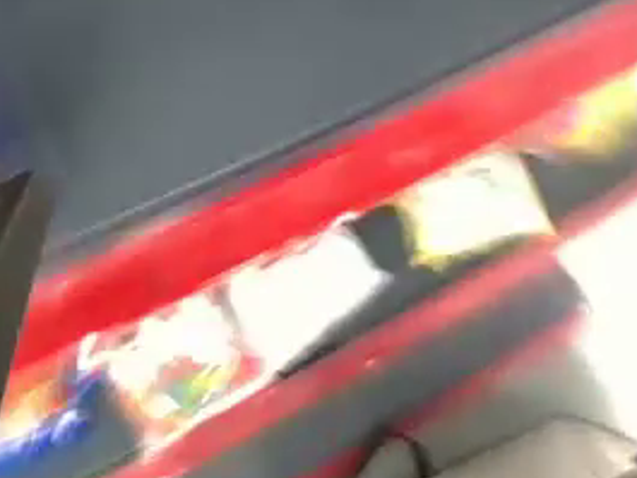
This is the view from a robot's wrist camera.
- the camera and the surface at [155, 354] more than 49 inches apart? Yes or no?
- no
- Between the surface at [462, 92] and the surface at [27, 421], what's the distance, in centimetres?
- I'd say 48 centimetres.
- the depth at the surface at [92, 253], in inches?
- I'd say 12 inches.
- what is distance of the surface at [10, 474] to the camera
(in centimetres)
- That's 66 centimetres.
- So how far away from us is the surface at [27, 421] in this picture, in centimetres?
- Estimated at 66 centimetres.
